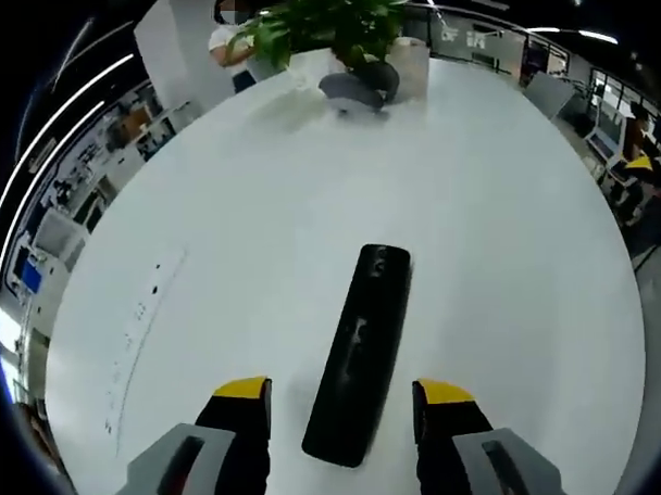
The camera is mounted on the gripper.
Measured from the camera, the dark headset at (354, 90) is 29 cm away.
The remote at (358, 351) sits 13 cm from the camera.
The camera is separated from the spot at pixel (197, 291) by 20 cm.
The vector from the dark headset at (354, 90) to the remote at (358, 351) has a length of 34 cm.
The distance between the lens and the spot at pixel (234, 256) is 21 cm.
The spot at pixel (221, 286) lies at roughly 19 cm from the camera.
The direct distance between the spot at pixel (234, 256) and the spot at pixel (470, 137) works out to 36 cm.
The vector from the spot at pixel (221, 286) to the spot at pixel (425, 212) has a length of 20 cm.
